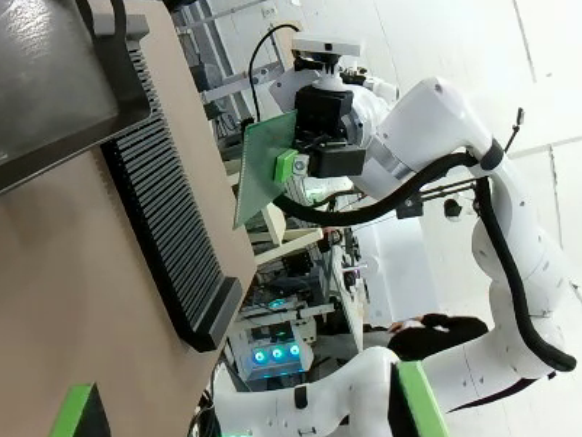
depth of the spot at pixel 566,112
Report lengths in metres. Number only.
4.10
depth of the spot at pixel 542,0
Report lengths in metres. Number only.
3.79
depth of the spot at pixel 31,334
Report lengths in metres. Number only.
0.43
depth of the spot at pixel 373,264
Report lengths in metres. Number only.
2.84
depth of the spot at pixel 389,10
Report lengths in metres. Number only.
4.00
